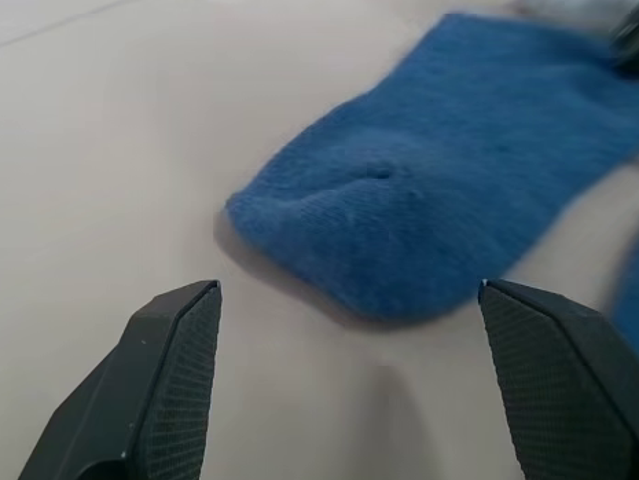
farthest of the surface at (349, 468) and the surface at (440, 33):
surface at (440, 33)
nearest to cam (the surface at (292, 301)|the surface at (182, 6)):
surface at (292, 301)
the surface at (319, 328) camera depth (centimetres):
13
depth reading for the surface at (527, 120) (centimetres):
18
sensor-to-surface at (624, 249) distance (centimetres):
15
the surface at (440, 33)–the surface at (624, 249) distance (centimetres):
11
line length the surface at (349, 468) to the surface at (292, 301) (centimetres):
4
